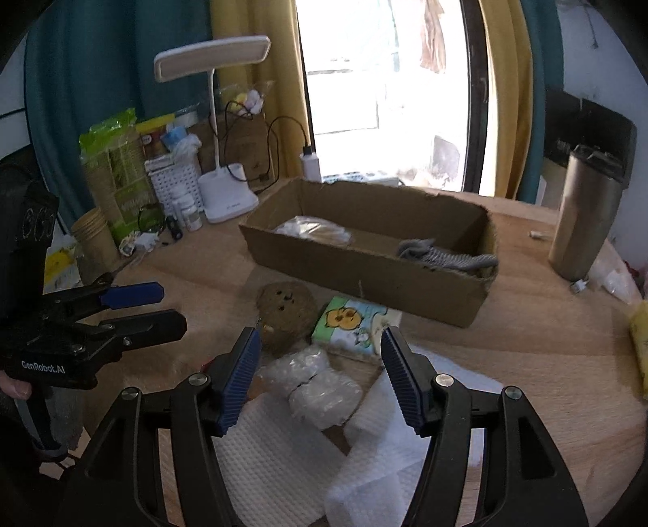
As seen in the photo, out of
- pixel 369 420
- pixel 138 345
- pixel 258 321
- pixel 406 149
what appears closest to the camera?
pixel 138 345

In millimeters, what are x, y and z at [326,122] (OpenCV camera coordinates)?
(41, -981, 1519)

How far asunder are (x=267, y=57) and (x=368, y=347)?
2.099 ft

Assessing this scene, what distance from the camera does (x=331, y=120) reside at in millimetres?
1495

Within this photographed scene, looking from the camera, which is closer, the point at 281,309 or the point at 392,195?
the point at 281,309

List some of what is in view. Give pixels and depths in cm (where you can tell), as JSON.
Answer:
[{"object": "bear plush", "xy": [285, 309], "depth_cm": 21.0}, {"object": "box", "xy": [364, 270], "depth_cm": 21.0}, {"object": "clear bag", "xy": [311, 230]}, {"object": "tissue pack", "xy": [351, 328], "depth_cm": 19.1}, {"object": "white waffle cloth", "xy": [275, 457], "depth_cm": 13.3}]

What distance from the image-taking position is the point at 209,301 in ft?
0.882

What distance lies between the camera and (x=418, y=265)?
0.174 m

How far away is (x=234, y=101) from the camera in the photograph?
414mm

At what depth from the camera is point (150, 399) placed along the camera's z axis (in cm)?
6.3

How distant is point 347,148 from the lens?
5.288ft

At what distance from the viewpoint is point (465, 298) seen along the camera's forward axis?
17.3cm

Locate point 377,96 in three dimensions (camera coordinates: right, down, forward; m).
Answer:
(0.358, -1.049, 1.273)

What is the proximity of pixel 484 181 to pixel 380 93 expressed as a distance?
2.686 ft

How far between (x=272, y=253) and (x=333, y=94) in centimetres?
153.2

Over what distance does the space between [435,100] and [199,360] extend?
5.536 feet

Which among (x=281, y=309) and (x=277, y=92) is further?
(x=277, y=92)

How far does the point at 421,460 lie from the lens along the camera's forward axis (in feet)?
0.384
